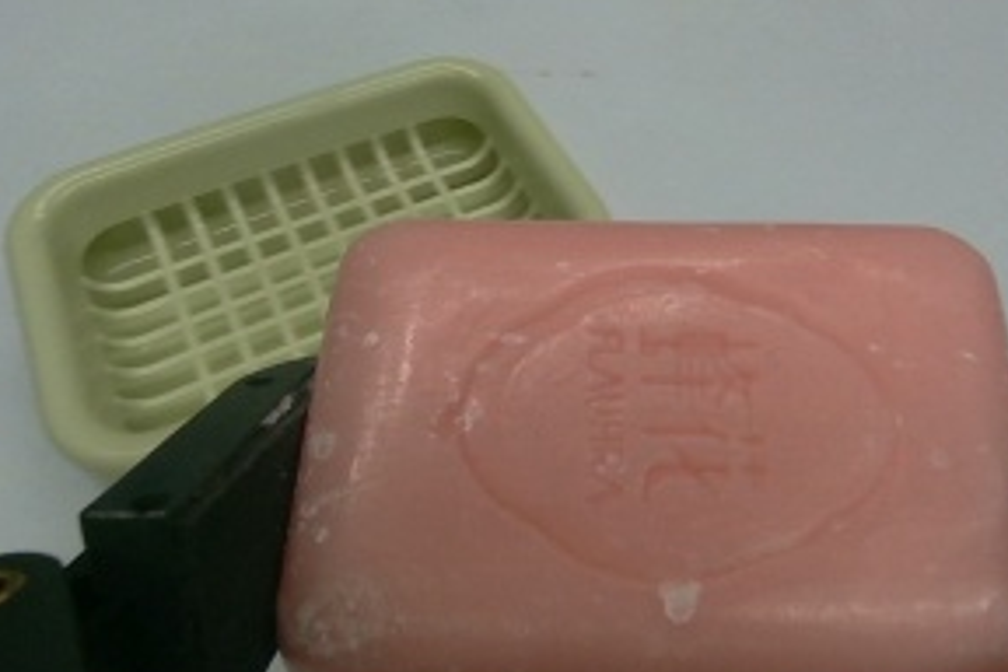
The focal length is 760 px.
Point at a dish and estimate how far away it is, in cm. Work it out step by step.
Location: (204, 239)
Opposite edges: (30, 357), (521, 94)
Size in pixels = sqrt((521 - 30)^2 + (357 - 94)^2) = 557 px
Physical size ≈ 12.3 cm
Depth = focal length * physical size / size in pixels = 760 * 12.3 / 557 = 16.8 cm
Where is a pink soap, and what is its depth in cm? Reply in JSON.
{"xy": [670, 474], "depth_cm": 7.2}
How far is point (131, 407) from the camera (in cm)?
15.6
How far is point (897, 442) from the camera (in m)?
0.074
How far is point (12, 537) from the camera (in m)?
0.161
